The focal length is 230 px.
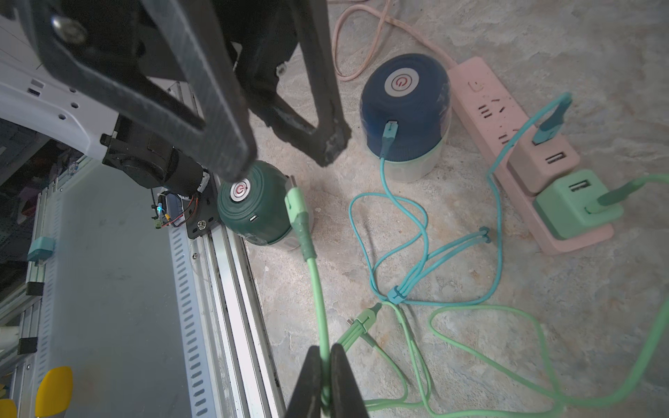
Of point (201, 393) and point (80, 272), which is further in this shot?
point (80, 272)

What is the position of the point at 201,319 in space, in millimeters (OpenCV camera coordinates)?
(-188, 139, 361)

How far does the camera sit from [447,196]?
284 mm

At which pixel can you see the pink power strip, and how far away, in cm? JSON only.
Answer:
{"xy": [506, 120], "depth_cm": 25.6}

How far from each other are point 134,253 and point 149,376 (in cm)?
21.9

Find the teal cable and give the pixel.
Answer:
[390,140]

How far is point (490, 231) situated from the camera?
10.15 inches

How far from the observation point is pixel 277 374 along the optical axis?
11.84 inches

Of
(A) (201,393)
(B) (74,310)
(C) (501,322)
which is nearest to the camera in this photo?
(C) (501,322)

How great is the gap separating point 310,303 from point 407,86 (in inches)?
9.96

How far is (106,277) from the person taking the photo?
1.563 ft

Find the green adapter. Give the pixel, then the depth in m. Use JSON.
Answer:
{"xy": [575, 203], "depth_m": 0.180}

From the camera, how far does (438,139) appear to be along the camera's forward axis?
9.18 inches

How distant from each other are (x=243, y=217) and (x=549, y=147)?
0.919ft

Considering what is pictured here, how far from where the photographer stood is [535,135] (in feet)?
0.62

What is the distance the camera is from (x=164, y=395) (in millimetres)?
347

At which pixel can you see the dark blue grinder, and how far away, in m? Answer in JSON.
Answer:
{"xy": [406, 109], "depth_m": 0.208}

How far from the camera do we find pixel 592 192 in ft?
0.58

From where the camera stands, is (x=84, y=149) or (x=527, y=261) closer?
(x=527, y=261)

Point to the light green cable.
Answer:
(316,286)

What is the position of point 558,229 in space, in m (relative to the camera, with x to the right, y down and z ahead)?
(0.202, 0.006, 0.202)

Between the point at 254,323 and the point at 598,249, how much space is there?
390 mm
